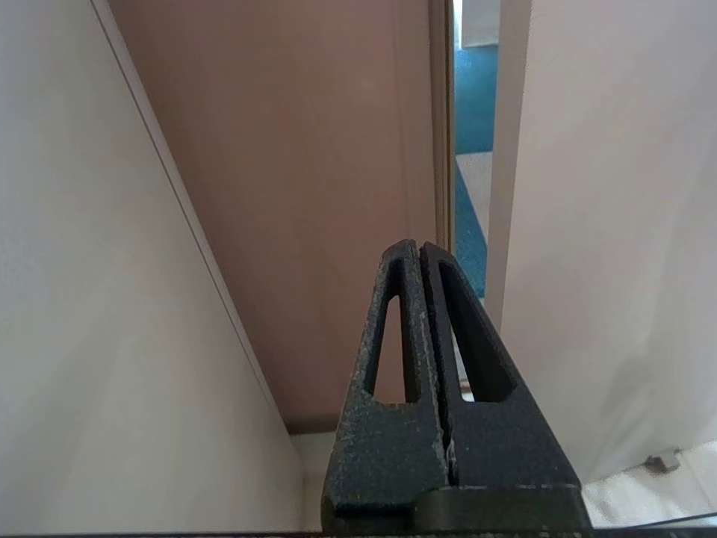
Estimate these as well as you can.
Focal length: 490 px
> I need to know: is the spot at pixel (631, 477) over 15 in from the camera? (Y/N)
Y
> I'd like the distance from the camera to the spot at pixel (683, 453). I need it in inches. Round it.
about 33 in
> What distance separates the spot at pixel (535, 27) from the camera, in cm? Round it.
about 32 cm
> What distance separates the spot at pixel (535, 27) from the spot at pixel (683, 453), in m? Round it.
about 0.85 m
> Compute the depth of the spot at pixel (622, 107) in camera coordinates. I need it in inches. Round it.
about 15 in
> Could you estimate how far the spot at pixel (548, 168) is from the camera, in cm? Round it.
about 40 cm
